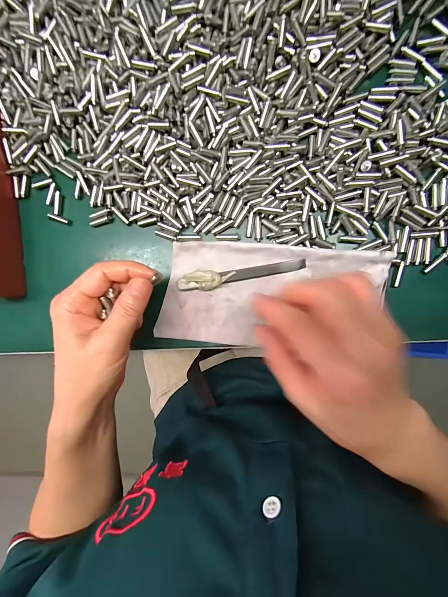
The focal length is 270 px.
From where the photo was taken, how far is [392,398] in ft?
0.513

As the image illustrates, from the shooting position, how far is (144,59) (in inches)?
8.96

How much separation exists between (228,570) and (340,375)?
0.107 meters

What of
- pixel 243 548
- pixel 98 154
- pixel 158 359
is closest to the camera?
pixel 243 548

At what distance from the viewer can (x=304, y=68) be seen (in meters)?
0.217

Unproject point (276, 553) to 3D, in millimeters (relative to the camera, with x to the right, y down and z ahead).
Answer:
(25, 121, 131)

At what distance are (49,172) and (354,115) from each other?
0.910ft

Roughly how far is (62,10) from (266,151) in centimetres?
21.7

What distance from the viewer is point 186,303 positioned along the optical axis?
0.251m

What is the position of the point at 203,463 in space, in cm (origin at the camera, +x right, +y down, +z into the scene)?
(-1.4, 11.5, 19.1)

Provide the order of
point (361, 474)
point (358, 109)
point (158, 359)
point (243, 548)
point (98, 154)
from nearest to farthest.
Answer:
point (243, 548) → point (361, 474) → point (358, 109) → point (98, 154) → point (158, 359)

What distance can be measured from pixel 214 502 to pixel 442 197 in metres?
0.276

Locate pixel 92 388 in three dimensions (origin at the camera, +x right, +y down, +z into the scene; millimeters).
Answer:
(-88, 60, 183)

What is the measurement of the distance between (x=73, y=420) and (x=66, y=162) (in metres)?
0.229

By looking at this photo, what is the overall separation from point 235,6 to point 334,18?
0.079 meters

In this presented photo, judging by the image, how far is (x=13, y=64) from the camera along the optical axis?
246 millimetres

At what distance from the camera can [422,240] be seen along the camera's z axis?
223mm

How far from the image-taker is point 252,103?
230 millimetres

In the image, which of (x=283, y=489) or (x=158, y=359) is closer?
(x=283, y=489)

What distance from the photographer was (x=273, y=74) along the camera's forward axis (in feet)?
0.733

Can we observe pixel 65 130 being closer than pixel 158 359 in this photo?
Yes

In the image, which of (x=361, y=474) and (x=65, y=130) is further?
(x=65, y=130)

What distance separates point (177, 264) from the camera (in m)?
0.249
